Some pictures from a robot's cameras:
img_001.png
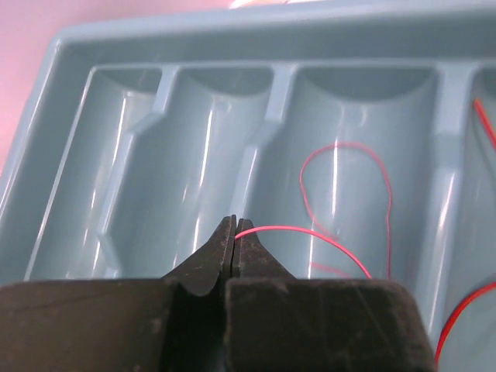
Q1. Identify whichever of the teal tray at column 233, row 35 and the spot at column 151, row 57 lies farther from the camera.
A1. The spot at column 151, row 57.

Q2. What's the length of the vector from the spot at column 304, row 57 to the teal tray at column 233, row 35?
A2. 58 mm.

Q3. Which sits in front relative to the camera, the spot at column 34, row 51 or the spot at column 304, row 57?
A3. The spot at column 304, row 57.

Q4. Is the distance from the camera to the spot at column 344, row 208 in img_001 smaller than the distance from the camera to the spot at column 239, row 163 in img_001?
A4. Yes.

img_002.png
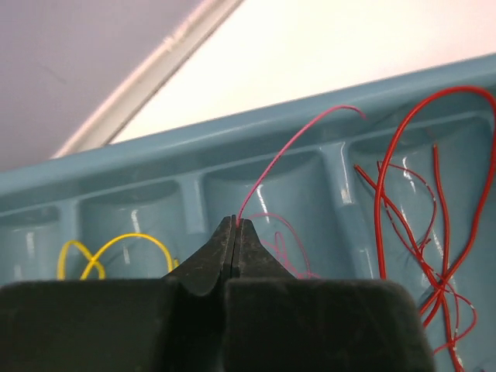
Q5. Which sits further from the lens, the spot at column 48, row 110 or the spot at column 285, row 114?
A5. The spot at column 48, row 110.

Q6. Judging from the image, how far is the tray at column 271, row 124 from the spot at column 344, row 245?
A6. 99 mm.

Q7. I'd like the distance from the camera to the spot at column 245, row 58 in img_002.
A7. 316 mm.

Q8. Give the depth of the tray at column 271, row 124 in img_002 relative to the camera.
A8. 208 mm.

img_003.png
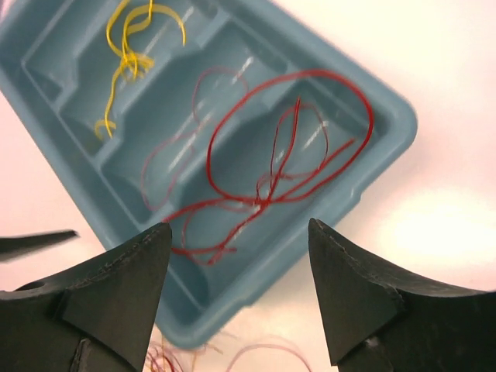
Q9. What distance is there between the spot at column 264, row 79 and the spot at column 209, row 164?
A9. 140 mm.

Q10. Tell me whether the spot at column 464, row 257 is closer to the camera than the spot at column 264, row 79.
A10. Yes.

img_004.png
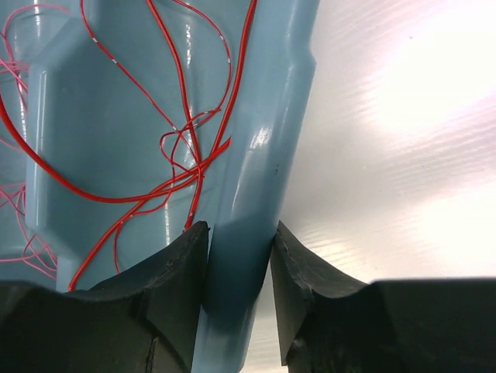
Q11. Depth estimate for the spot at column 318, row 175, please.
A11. 201 mm.

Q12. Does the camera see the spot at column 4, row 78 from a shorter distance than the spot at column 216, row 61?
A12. No.

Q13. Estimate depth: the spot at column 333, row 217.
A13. 202 mm.

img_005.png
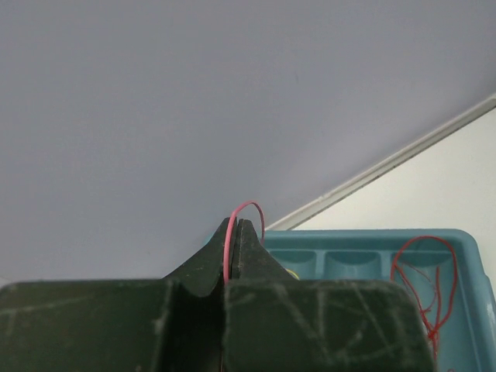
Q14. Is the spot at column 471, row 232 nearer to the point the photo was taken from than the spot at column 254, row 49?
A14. No.

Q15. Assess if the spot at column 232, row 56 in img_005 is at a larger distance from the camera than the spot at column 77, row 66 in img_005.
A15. Yes.

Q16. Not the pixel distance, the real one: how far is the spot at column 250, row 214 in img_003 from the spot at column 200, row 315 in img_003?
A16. 127 mm.

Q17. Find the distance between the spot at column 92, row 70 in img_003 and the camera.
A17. 415 mm.

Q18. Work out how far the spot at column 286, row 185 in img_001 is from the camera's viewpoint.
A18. 248 mm.

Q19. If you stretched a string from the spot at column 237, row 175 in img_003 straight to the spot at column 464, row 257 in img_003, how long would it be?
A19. 246 mm.

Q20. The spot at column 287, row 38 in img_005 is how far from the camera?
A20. 477 mm.

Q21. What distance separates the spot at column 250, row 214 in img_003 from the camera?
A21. 362 mm.

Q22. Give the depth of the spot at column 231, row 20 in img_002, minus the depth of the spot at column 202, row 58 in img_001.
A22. 54 mm.

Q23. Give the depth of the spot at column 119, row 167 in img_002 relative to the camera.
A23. 228 mm.

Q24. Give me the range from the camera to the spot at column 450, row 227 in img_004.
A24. 183 mm.

